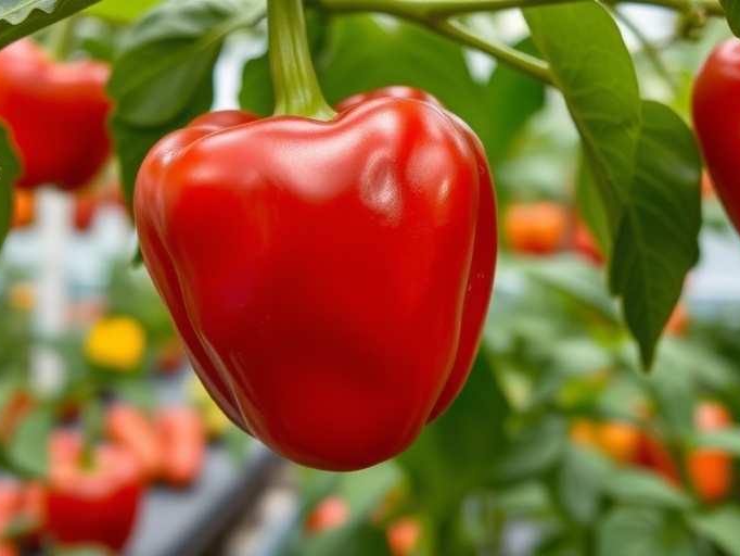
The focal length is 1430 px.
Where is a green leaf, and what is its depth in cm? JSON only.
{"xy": [656, 227], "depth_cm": 38.7}
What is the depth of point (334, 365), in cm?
33.1
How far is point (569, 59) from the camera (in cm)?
35.9
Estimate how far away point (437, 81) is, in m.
0.485
